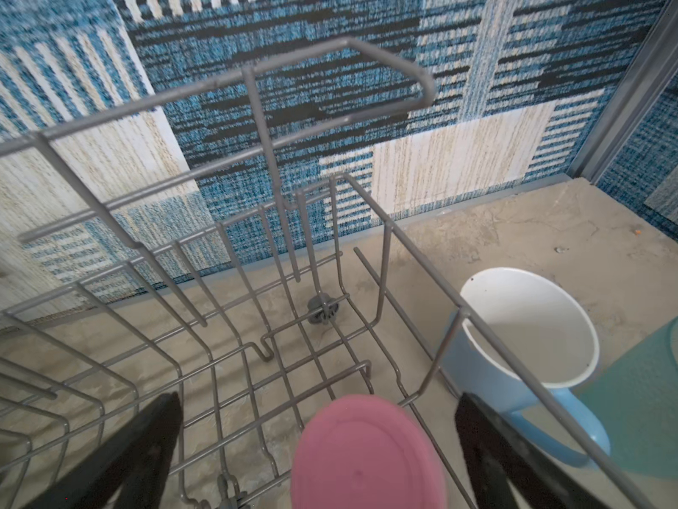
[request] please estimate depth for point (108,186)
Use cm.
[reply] It's roughly 27.9 cm from the lens.
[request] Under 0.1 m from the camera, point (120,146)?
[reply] nope
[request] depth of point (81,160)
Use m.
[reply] 0.256 m, roughly.
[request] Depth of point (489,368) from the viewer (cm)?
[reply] Approximately 18.8 cm.
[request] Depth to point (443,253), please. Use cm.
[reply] Close to 37.4 cm.
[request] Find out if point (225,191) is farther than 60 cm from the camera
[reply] nope
